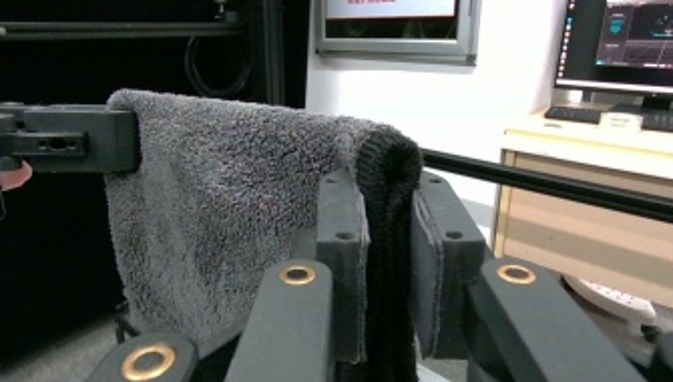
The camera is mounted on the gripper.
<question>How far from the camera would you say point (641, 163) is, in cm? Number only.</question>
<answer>105.7</answer>
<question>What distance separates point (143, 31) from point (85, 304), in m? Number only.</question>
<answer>0.923</answer>
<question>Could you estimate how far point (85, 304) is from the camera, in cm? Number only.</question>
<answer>147.1</answer>
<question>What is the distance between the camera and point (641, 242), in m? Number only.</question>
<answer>1.158</answer>
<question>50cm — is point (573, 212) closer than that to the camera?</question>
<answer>no</answer>
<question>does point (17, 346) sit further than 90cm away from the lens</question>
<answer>yes</answer>
